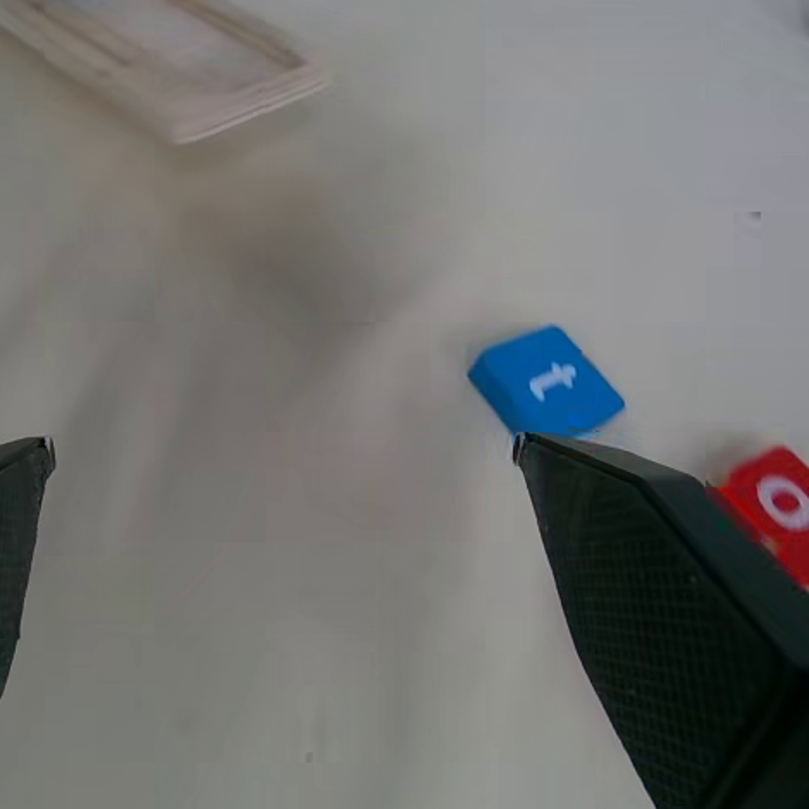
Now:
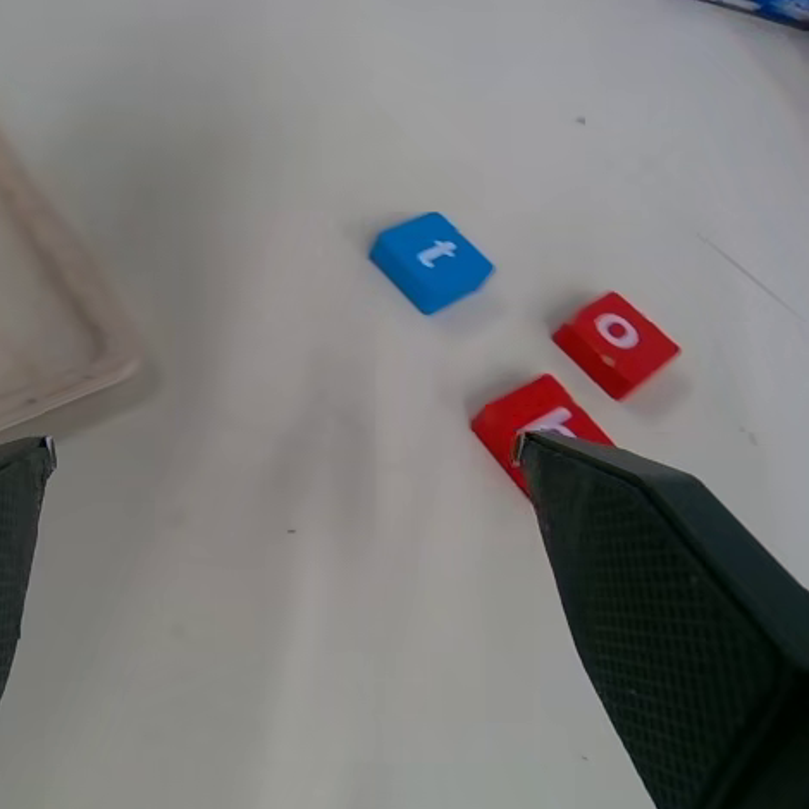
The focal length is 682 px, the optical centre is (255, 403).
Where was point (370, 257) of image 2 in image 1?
[470, 377]
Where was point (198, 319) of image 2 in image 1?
[251, 442]
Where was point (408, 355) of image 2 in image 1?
[502, 508]
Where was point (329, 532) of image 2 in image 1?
[368, 742]
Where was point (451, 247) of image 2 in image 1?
[571, 373]
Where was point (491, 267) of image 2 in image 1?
[621, 403]
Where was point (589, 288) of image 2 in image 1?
[752, 437]
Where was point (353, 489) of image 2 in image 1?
[407, 685]
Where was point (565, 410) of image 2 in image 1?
hidden
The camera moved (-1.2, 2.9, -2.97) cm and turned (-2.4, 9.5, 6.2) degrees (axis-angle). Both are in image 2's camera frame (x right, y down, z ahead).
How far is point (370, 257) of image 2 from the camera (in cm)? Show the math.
In image 1: (470, 377)
Lens distortion: small
Corrected for the turn = (470, 377) rotated by (2.4, -9.5, -6.2) degrees = (346, 333)
Parallax in y = 333 - 257 = 76 px
Pixels from centre = 333 - 403 = -70 px
Depth = (focal length × move down - pixels from centre × move ahead) / parallax = (682 × 2.9 - (-70) × (-2.97)) / 76 = (1977.8 - 207.9) / 76 = 1769.9 / 76 = 23.3 cm
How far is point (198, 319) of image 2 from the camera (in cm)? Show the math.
In image 1: (251, 442)
Lens distortion: small
Corrected for the turn = (251, 442) rotated by (2.4, -9.5, -6.2) degrees = (140, 420)
Parallax in y = 420 - 319 = 101 px
Pixels from centre = 420 - 403 = 17 px
Depth = (focal length × move down - pixels from centre × move ahead) / parallax = (682 × 2.9 - 17 × (-2.97)) / 101 = (1977.8 - (-50.49)) / 101 = 2028.29 / 101 = 20.1 cm
